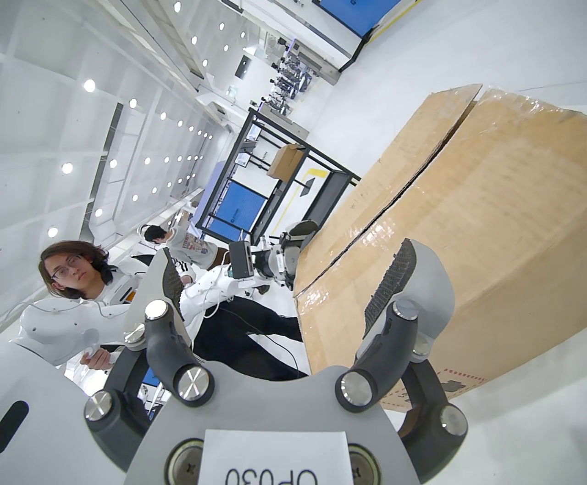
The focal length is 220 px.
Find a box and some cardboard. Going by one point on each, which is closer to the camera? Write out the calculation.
Box: at (286, 160), depth ~ 135.3 cm
Cardboard: at (368, 192), depth ~ 30.0 cm
Depths: 30.0 < 135.3
Closer: cardboard
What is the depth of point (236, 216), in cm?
400.3
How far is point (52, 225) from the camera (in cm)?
363.2
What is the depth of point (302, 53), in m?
3.62
